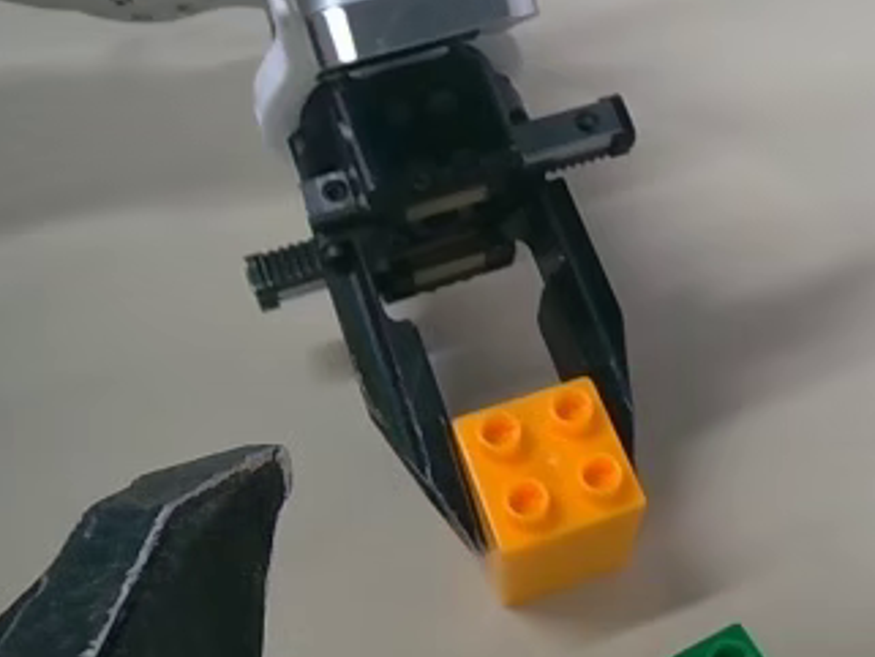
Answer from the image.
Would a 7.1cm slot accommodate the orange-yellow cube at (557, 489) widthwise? Yep.
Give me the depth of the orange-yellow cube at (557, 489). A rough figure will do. 0.21m.
